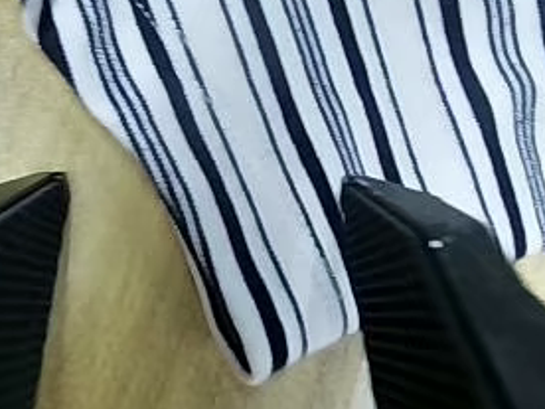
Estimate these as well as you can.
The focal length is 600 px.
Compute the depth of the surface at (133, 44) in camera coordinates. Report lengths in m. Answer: It's about 0.099 metres away.
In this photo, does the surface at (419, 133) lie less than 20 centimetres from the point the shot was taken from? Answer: yes
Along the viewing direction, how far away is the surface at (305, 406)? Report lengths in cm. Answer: 11.0 centimetres or so.
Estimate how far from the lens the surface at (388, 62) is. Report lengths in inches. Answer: Approximately 4.7 inches.
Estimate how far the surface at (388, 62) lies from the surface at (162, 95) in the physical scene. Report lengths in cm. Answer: Approximately 4.6 centimetres.
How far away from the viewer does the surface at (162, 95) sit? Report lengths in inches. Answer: Its depth is about 3.9 inches.
